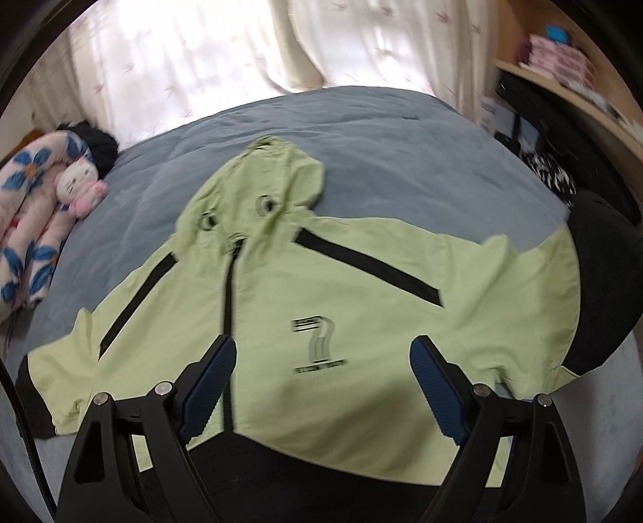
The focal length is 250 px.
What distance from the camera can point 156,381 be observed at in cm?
21.8

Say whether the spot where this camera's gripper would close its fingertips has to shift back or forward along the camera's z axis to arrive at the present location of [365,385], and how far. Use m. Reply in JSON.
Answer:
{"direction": "forward", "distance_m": 0.073}

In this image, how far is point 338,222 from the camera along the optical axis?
0.33m

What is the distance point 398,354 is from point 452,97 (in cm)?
109.9

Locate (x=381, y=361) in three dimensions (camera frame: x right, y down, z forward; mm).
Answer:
(57, 82, 216)

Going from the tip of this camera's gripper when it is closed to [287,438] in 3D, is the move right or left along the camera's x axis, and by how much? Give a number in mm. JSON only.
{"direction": "left", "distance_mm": 29}

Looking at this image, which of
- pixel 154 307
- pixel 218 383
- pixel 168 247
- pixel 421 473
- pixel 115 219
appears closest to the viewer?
pixel 218 383

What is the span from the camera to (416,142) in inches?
18.50

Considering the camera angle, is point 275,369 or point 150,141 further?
point 150,141

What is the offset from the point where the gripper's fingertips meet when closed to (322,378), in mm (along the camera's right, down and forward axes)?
(3, 62, 83)

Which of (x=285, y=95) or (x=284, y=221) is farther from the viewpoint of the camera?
(x=285, y=95)

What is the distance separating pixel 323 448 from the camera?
0.18 meters

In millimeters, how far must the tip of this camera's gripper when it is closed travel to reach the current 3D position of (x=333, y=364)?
104

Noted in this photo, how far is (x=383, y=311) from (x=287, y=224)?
0.17 m

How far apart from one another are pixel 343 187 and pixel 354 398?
31.9 cm

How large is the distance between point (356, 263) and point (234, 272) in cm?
15.0

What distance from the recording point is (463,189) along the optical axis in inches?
14.62

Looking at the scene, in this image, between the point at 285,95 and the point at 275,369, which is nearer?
the point at 275,369

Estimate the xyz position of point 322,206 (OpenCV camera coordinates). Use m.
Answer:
(0.003, -0.100, 0.368)

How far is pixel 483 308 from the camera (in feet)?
0.74

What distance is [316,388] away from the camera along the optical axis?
20.8 centimetres

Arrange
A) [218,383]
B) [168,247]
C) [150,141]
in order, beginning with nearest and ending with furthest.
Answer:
[218,383], [168,247], [150,141]

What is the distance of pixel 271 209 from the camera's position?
0.33 m

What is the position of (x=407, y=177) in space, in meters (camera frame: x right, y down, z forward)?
(0.154, -0.168, 0.396)

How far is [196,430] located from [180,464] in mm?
27

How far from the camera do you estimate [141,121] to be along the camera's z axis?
70.4 cm

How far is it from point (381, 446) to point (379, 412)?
0.03 m
